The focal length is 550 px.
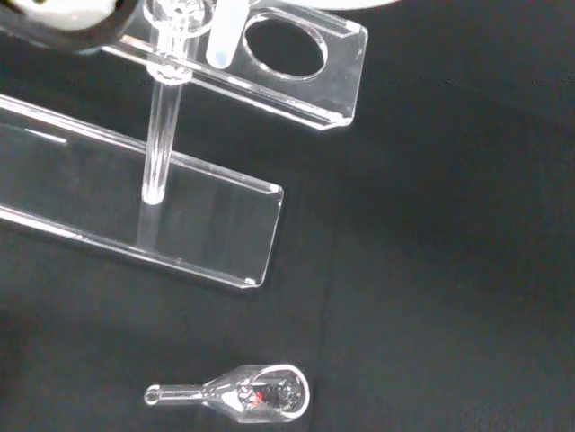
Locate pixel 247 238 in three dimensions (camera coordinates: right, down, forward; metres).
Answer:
(-0.034, 0.018, 0.439)

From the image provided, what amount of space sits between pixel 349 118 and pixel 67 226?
235 millimetres

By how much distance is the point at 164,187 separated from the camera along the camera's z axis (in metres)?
0.416

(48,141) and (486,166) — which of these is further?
(486,166)

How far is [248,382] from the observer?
370 millimetres

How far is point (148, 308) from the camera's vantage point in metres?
0.388

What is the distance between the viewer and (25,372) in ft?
1.135

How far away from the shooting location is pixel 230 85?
270mm

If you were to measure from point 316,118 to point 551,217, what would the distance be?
14.92 inches

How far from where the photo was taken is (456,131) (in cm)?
57.8

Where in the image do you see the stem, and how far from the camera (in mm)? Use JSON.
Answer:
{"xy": [161, 135], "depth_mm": 355}

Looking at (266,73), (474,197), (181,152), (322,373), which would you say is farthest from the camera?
(474,197)

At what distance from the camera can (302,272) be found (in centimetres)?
44.0

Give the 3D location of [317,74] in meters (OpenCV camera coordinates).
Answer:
(0.014, -0.075, 0.289)

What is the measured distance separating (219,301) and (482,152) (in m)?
0.330

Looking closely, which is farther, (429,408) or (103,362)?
(429,408)

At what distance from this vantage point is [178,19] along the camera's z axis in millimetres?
277

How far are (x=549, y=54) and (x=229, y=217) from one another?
0.443 m
